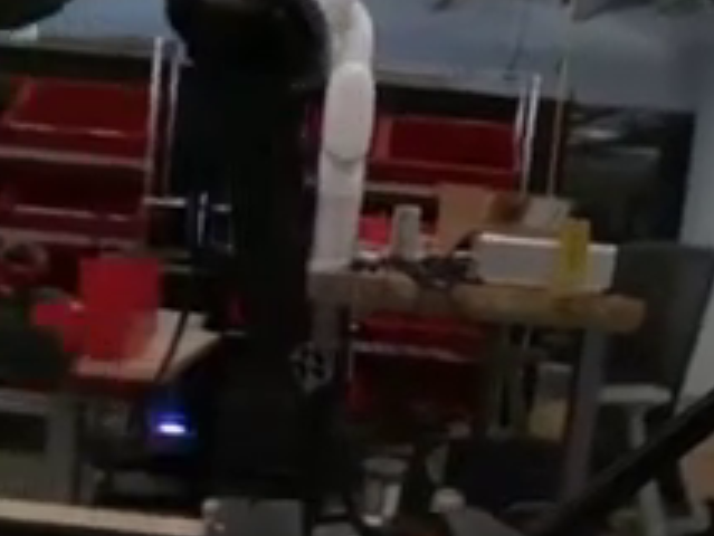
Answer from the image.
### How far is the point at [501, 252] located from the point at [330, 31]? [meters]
About 2.033 m.

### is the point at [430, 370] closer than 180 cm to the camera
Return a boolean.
False

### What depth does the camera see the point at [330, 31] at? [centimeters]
The point at [330, 31] sits about 71.4 cm away.

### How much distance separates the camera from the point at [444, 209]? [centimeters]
Maybe 328.6 cm.

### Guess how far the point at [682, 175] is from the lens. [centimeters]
I'd say 523.8 cm.

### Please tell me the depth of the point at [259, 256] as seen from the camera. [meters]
Around 0.723 m.

